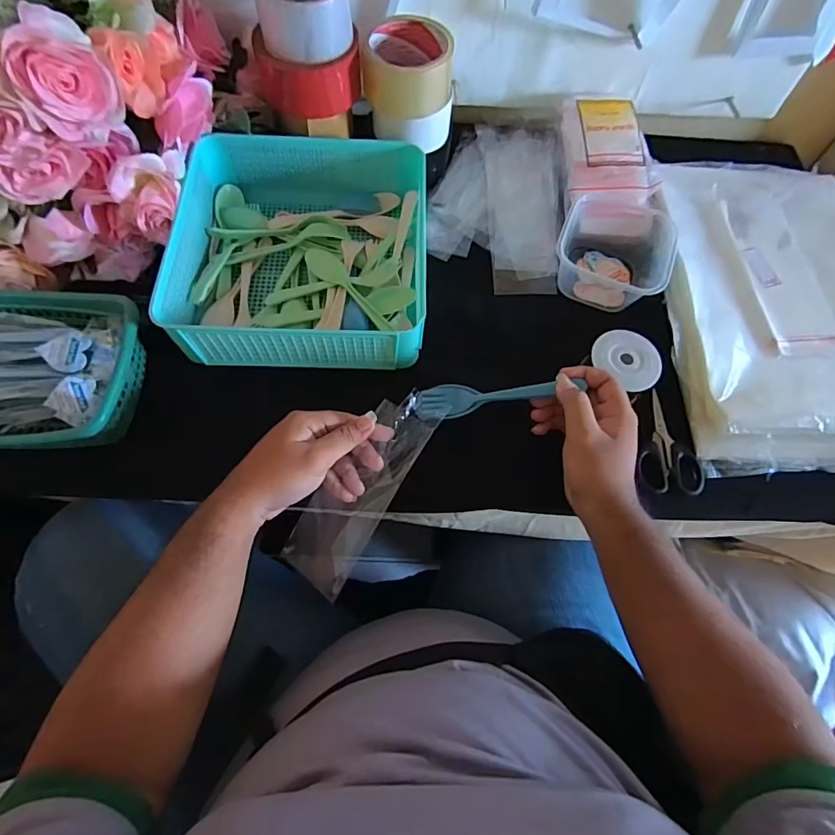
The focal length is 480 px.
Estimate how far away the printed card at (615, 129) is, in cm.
56.3
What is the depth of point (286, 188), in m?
0.480
